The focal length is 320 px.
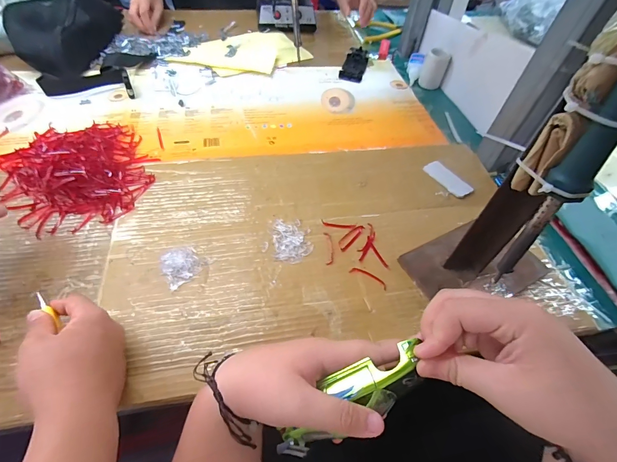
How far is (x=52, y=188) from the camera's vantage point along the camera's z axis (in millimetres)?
411

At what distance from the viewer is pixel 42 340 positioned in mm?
242

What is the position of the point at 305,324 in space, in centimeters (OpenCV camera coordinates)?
(-0.3, 9.7, 33.2)

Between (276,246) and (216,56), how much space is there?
0.49 m

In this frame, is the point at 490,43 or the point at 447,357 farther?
the point at 490,43

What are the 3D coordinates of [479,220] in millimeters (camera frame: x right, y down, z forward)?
(166, -10, 310)

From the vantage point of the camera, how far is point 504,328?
7.69 inches

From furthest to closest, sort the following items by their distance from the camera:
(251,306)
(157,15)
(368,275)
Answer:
1. (157,15)
2. (368,275)
3. (251,306)

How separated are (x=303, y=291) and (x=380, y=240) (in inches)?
4.79

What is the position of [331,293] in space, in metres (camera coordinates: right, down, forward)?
(0.025, 0.070, 0.357)

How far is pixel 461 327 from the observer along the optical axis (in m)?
0.21

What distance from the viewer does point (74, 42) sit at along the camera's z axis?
1.883 ft

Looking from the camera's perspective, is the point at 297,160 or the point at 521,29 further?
the point at 521,29

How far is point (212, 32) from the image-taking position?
2.414ft

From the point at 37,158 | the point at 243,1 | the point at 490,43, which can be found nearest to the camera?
the point at 37,158

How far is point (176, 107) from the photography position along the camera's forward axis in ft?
1.79

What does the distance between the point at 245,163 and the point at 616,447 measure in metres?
0.45

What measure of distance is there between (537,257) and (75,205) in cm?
58.2

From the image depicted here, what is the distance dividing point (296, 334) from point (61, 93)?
0.59 m

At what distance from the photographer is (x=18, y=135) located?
0.48 m

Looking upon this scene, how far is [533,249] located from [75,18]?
2.780 feet

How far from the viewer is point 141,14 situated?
2.236ft

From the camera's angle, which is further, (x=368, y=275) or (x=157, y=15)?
(x=157, y=15)
